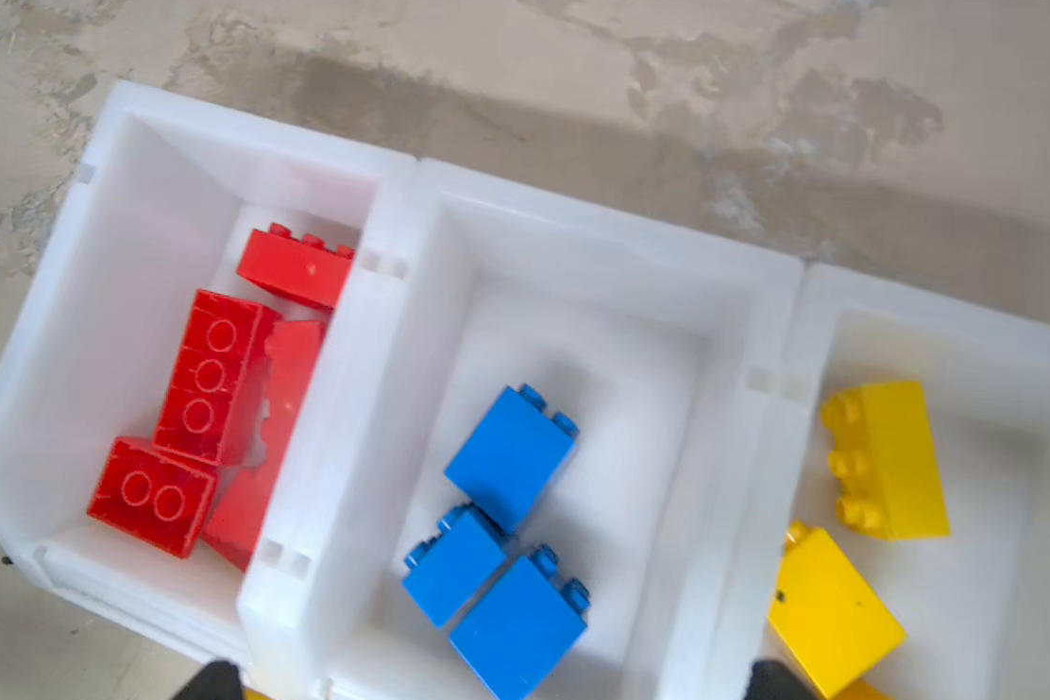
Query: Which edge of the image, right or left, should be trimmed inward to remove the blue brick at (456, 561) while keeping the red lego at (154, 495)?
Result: Right
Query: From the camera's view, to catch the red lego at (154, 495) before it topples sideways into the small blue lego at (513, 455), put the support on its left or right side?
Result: Right
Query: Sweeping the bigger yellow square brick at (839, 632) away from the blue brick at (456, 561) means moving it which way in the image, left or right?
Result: Right
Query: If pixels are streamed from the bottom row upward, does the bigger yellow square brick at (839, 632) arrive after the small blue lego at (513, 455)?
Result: No
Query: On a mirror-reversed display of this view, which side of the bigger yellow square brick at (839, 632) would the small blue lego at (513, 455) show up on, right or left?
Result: Right
